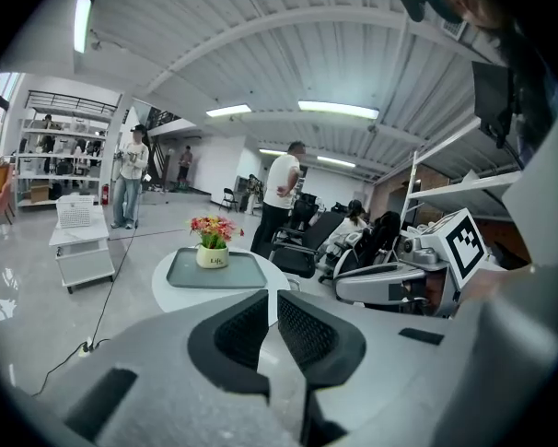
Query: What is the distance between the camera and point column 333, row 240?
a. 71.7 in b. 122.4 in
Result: a. 71.7 in
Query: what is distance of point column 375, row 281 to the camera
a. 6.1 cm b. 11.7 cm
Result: b. 11.7 cm
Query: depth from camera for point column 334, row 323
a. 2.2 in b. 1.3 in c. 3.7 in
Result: a. 2.2 in
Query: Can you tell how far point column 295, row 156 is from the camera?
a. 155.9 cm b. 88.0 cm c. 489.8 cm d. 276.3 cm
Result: a. 155.9 cm
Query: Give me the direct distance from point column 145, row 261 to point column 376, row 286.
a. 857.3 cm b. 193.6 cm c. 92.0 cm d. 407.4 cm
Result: b. 193.6 cm
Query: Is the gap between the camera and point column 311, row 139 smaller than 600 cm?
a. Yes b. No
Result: a. Yes
